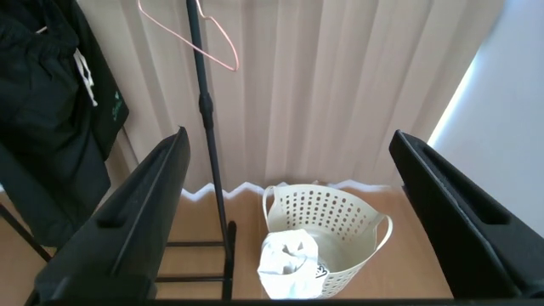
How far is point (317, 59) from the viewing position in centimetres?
105.0

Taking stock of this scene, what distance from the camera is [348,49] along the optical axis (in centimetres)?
103.2

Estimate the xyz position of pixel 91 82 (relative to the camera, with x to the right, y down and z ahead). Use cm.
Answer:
(-44.6, -17.9, 67.2)

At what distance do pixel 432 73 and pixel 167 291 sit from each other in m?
1.44

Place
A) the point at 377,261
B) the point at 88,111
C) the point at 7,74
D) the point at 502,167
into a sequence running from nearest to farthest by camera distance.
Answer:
the point at 7,74 < the point at 88,111 < the point at 502,167 < the point at 377,261

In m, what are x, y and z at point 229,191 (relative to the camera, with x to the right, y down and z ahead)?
(-0.226, 0.209, 1.531)

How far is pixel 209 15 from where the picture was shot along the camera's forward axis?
0.92 metres

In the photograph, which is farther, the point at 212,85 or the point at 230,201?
the point at 230,201

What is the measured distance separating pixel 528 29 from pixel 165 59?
49.62 inches

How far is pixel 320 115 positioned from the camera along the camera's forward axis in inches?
48.72

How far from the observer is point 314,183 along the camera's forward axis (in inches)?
61.67

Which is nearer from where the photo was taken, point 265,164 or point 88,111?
point 88,111

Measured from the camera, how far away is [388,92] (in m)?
1.17

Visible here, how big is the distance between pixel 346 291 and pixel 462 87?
1008 millimetres

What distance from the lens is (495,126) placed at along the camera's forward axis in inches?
39.63

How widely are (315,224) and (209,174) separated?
0.63 meters

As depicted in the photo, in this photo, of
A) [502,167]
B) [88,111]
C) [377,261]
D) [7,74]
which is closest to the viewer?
[7,74]

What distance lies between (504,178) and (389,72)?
0.57 metres

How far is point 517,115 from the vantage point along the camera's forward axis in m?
0.93

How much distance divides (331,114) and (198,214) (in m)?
0.85

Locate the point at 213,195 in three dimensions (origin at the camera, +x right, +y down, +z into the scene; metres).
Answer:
(-0.318, 0.229, 1.536)

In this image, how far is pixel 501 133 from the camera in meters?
0.99

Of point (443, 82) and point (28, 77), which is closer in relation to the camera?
point (28, 77)
